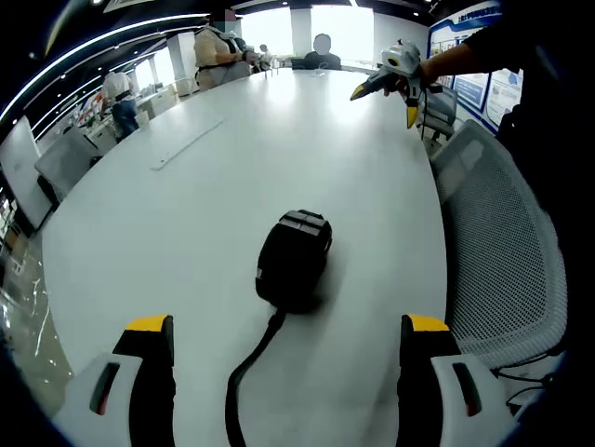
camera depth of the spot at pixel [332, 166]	34.7 cm
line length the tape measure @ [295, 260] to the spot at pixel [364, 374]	13.9 cm
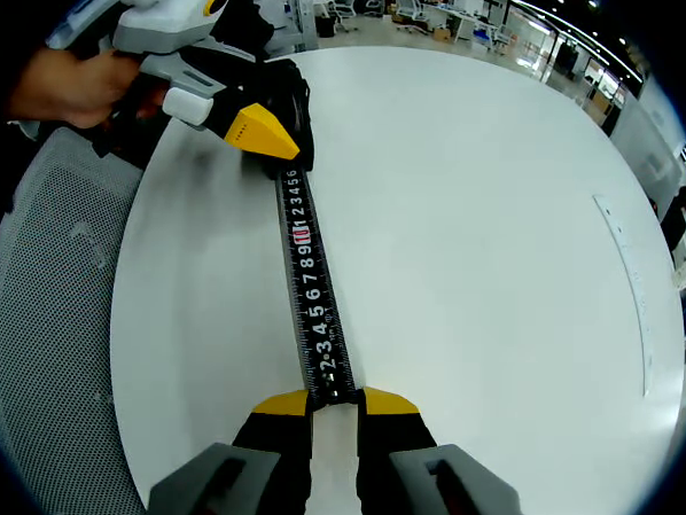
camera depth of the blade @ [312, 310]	11.9 cm
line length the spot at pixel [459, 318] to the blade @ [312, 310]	8.9 cm
